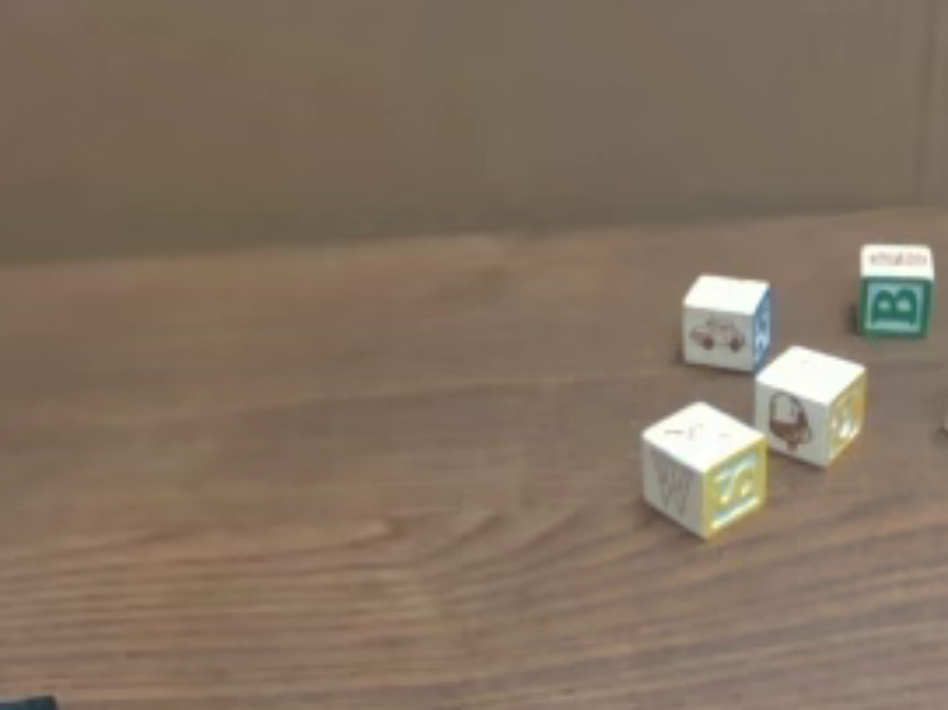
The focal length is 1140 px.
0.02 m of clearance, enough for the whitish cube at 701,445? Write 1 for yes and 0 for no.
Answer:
0
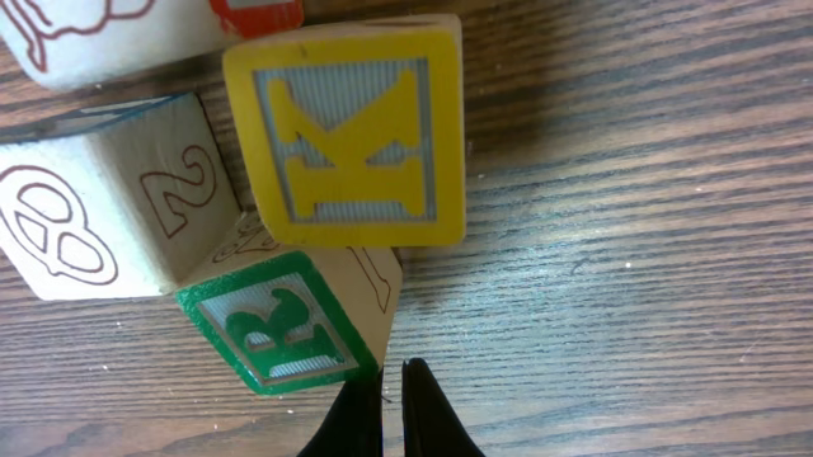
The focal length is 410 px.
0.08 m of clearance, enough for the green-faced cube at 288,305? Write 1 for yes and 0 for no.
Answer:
1
